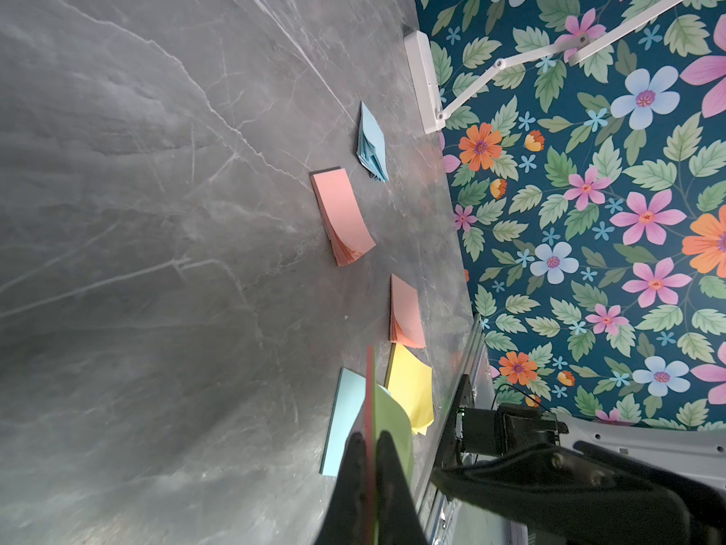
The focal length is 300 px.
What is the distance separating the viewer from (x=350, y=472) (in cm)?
7.2

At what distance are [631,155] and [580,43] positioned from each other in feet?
0.821

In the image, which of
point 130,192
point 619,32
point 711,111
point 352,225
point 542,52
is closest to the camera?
point 130,192

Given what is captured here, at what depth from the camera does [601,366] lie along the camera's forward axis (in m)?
0.673

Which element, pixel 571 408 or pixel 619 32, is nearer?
pixel 619 32

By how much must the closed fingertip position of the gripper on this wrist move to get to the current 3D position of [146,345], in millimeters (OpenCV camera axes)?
(-104, -20, 50)

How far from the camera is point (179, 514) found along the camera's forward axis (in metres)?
0.147

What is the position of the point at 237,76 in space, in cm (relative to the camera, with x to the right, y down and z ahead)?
(-8.2, -12.1, 20.5)

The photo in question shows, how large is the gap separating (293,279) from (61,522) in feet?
0.491

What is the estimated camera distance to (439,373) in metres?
0.466

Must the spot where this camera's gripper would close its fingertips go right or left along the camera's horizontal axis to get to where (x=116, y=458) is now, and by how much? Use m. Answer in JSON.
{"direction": "left", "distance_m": 0.107}

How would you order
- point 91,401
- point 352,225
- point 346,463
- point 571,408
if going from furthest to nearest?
point 571,408 > point 352,225 > point 91,401 > point 346,463

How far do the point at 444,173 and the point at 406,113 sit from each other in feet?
0.607

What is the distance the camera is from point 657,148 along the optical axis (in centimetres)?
51.6

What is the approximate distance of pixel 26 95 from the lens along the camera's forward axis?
12.2cm

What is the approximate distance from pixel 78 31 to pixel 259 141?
0.307 ft

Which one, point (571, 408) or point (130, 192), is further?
point (571, 408)

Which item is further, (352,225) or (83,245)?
(352,225)

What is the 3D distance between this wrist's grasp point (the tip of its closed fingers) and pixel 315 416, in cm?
14.9

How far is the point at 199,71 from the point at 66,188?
0.326ft

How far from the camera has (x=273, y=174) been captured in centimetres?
22.3

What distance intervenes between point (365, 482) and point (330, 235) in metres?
0.213

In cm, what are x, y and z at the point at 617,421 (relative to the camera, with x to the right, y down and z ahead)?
(60.8, 33.2, 69.4)

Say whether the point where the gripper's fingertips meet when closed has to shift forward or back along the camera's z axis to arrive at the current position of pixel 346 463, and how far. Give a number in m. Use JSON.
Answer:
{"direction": "back", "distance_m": 0.020}

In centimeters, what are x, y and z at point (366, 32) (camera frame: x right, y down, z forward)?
(0.5, -28.1, 38.1)

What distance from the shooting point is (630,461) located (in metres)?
0.116

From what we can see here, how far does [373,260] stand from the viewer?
33.1 centimetres
